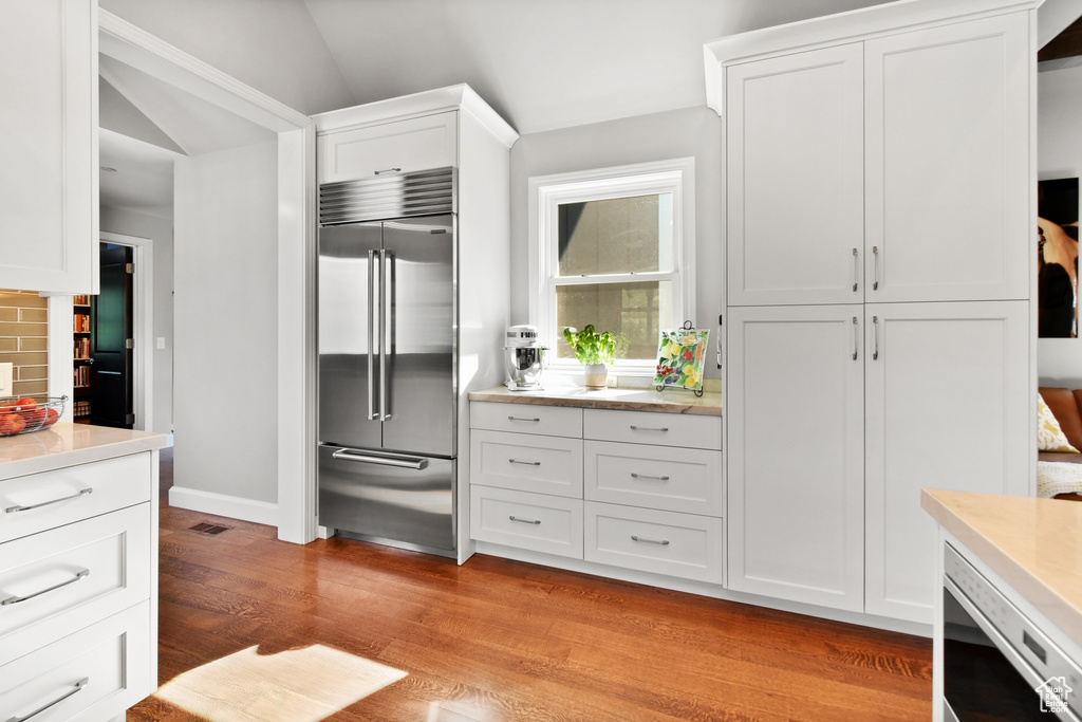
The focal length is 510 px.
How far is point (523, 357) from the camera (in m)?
2.777
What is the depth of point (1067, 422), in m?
2.225
